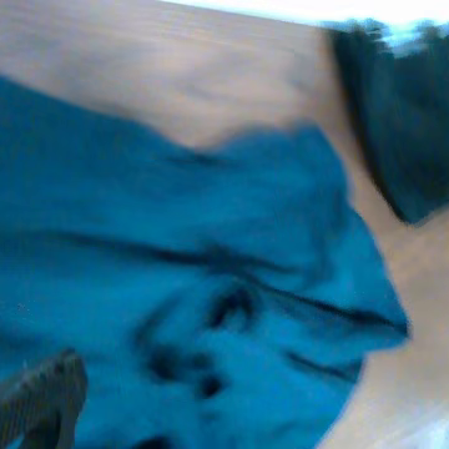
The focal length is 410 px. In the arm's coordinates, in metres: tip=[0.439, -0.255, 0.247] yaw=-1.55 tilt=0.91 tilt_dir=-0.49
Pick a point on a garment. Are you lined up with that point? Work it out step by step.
Garment: pixel (134, 250)
Going straight down, the gripper lands at: (94, 355)
Error right in the picture ≈ 0.020 m
Error up in the picture ≈ 0.083 m
Picture right, in the arm's axes = (cos(yaw), sin(yaw)) = (cos(-1.55), sin(-1.55)) = (0.021, -1.000)
Picture up, in the arm's axes = (-sin(yaw), cos(yaw)) = (1.000, 0.021)
Move = error right · picture right + error up · picture up = 0.020 · (0.021, -1.000) + 0.083 · (1.000, 0.021) = (0.083, -0.018) m
Goal = tip + move = (0.439, -0.255) + (0.083, -0.018) = (0.522, -0.273) m
Distance to move = √(0.083² + (-0.018)²) = 0.085 m
Lined up (within 0.02 m)? 0.085 ≥ 0.02, so no
